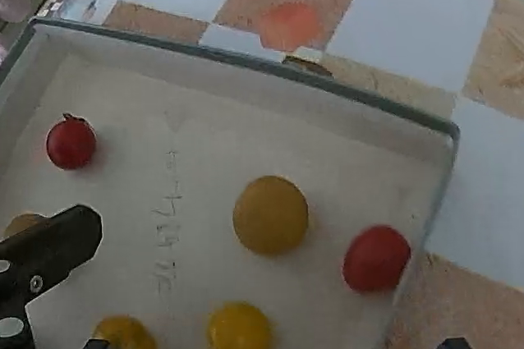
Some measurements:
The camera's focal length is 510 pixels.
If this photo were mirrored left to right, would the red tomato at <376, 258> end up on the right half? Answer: No
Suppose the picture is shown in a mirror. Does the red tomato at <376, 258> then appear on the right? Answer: No
